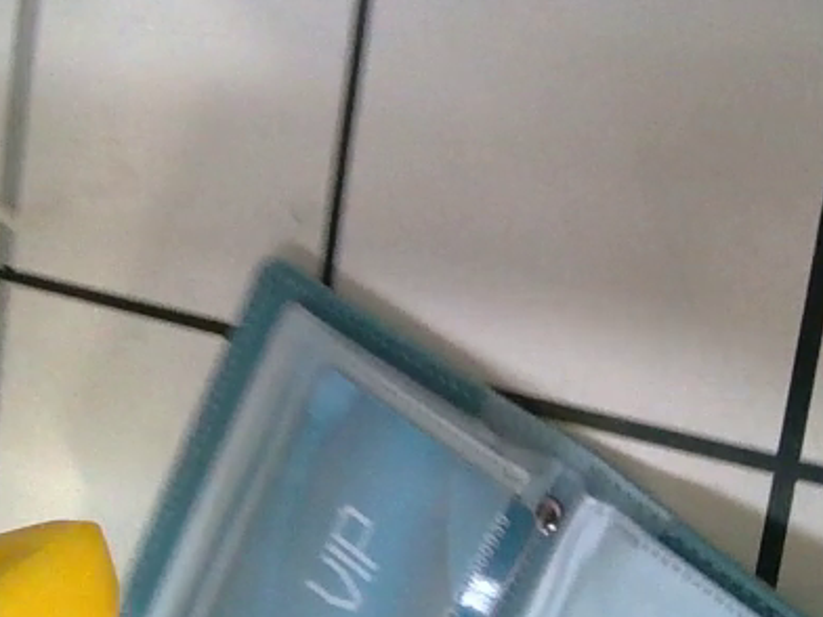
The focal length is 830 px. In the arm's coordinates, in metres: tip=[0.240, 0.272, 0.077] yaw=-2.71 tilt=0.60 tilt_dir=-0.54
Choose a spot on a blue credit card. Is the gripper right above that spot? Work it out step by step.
Blue credit card: pixel (374, 546)
Going straight down, the gripper lands at: (645, 444)
Gap right in the image ≈ -0.053 m
Gap up in the image ≈ -0.021 m
Image right, in the arm's axes = (cos(yaw), sin(yaw)) = (cos(-2.71), sin(-2.71)) = (-0.908, -0.418)
Image up, in the arm's axes = (-sin(yaw), cos(yaw)) = (0.418, -0.908)
Move = gap right * image right + gap up * image up = -0.053 * (-0.908, -0.418) + (-0.021) * (0.418, -0.908) = (0.039, 0.041) m
Goal = tip + move = (0.240, 0.272) + (0.039, 0.041) = (0.279, 0.313) m
Distance to move = sqrt(0.039^2 + 0.041^2) = 0.057 m
Lined up (within 0.02 m)? 0.057 >= 0.02, so no
